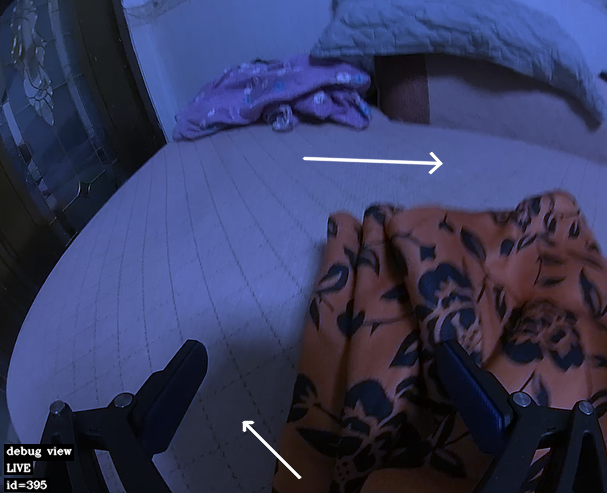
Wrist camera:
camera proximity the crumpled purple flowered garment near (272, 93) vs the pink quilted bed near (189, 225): The pink quilted bed.
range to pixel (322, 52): 15.8in.
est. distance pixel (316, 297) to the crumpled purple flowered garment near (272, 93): 16.5in.
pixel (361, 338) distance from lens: 4.6in.
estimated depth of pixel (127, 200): 16.5in.
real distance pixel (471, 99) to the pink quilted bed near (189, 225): 21.3in.
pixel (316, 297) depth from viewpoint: 6.0in.
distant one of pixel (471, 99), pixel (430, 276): Pixel (471, 99).
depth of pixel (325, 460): 3.6in.
